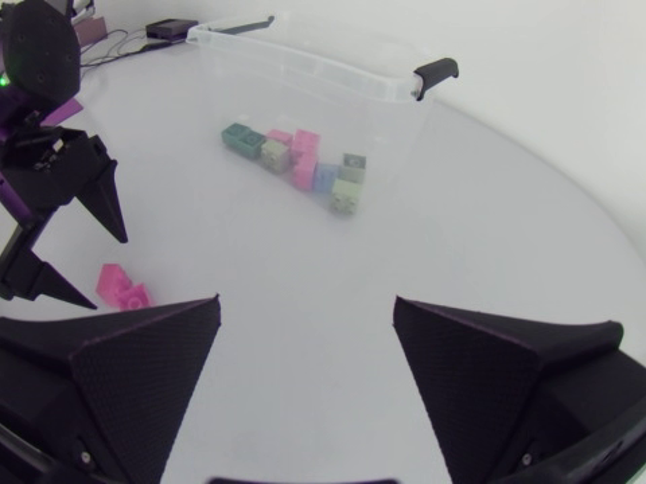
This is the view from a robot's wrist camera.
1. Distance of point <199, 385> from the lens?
By my estimate, point <199, 385> is 21.6 cm from the camera.
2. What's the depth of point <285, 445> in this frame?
From the viewpoint of this photo, point <285, 445> is 19.6 cm away.
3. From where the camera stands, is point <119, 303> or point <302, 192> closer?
Out of point <119, 303> and point <302, 192>, closest to the camera is point <119, 303>.
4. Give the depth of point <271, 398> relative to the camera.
Point <271, 398> appears at a camera distance of 21.9 cm.
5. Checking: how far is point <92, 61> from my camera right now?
The camera is separated from point <92, 61> by 71.6 cm.
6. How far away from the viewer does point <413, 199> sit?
Point <413, 199> has a depth from the camera of 38.1 cm.
